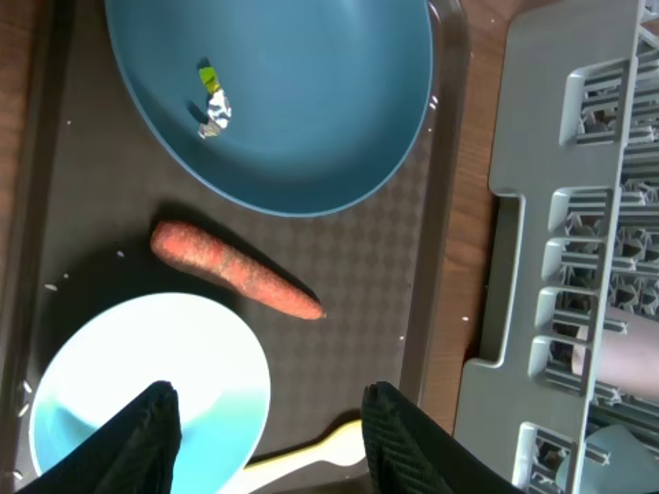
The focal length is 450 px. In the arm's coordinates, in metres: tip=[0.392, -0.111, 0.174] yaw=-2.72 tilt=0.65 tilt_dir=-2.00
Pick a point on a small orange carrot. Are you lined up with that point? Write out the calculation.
Small orange carrot: pixel (187, 247)
Going straight down, the gripper lands at: (108, 293)
Offset right in the image ≈ 0.037 m
Offset up in the image ≈ 0.026 m
Image right, in the arm's axes = (cos(yaw), sin(yaw)) = (cos(-2.72), sin(-2.72)) = (-0.912, -0.409)
Image up, in the arm's axes = (-sin(yaw), cos(yaw)) = (0.409, -0.912)
Move = offset right × image right + offset up × image up = 0.037 × (-0.912, -0.409) + 0.026 × (0.409, -0.912) = (-0.023, -0.039) m
New position = tip + move = (0.392, -0.111) + (-0.023, -0.039) = (0.369, -0.150) m
Distance to move = √((-0.023)² + (-0.039)²) = 0.045 m
Lined up (within 0.02 m)? 0.045 ≥ 0.02, so no
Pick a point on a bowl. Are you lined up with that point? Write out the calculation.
Bowl: pixel (169, 336)
Going straight down, the gripper lands at: (108, 293)
Offset right in the image ≈ 0.031 m
Offset up in the image ≈ -0.025 m
Image right, in the arm's axes = (cos(yaw), sin(yaw)) = (cos(-2.72), sin(-2.72)) = (-0.912, -0.409)
Image up, in the arm's axes = (-sin(yaw), cos(yaw)) = (0.409, -0.912)
Move = offset right × image right + offset up × image up = 0.031 × (-0.912, -0.409) + (-0.025) × (0.409, -0.912) = (-0.038, 0.010) m
New position = tip + move = (0.392, -0.111) + (-0.038, 0.010) = (0.354, -0.101) m
Distance to move = √((-0.038)² + 0.010²) = 0.039 m
Lined up (within 0.02 m)? 0.039 ≥ 0.02, so no
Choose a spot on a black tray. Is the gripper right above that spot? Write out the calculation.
Black tray: pixel (105, 183)
Going straight down, the gripper lands at: (108, 293)
Offset right in the image ≈ -0.001 m
Offset up in the image ≈ 0.061 m
Image right, in the arm's axes = (cos(yaw), sin(yaw)) = (cos(-2.72), sin(-2.72)) = (-0.912, -0.409)
Image up, in the arm's axes = (-sin(yaw), cos(yaw)) = (0.409, -0.912)
Move = offset right × image right + offset up × image up = -0.001 × (-0.912, -0.409) + 0.061 × (0.409, -0.912) = (0.026, -0.055) m
New position = tip + move = (0.392, -0.111) + (0.026, -0.055) = (0.418, -0.166) m
Distance to move = √(0.026² + (-0.055)²) = 0.061 m
Lined up (within 0.02 m)? 0.061 ≥ 0.02, so no
